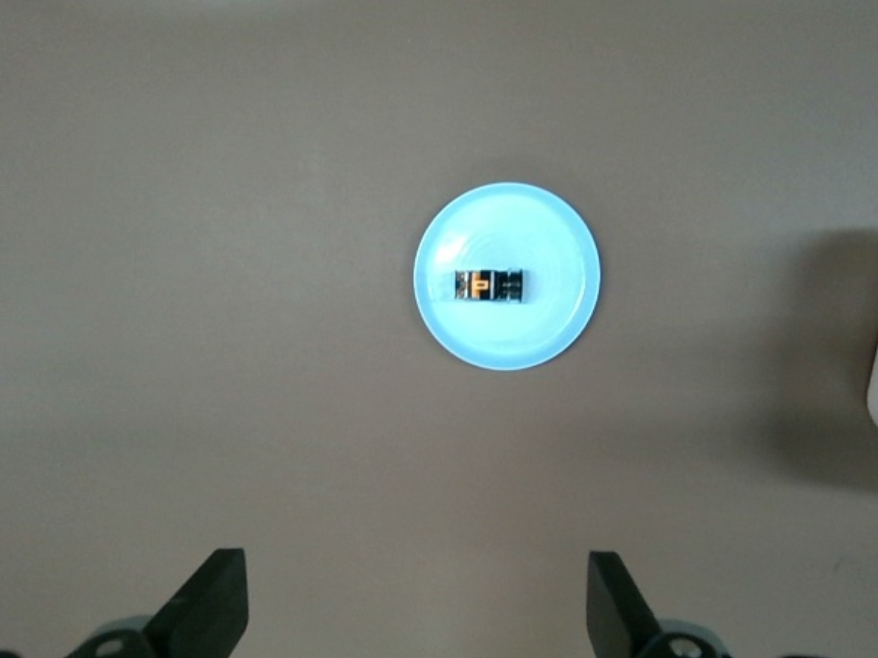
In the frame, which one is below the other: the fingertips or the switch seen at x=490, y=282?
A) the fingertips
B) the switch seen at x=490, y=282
A
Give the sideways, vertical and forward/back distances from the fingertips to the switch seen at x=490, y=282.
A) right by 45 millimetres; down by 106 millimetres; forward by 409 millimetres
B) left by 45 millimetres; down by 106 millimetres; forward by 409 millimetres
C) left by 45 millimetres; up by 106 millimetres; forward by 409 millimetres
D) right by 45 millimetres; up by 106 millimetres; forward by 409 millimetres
D
